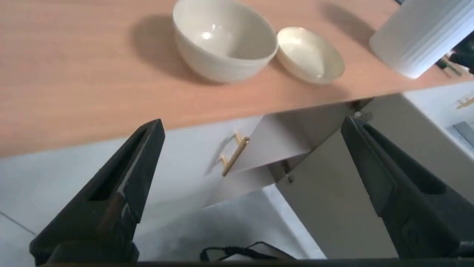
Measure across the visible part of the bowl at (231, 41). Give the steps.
True span ≈ 14.5 cm
Endpoints: (175, 41), (276, 41)
Span in the image = 276 − 175 = 101 px
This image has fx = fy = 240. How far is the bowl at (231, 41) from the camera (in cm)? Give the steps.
Distance from the camera = focal length × true span / span in the image = 240 × 14.5 / 101 = 34.5 cm
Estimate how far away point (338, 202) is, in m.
0.786
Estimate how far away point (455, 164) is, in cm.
49.9
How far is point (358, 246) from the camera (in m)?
0.776
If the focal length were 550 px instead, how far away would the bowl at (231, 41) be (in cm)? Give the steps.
Distance from the camera = focal length × true span / span in the image = 550 × 14.5 / 101 = 79.0 cm
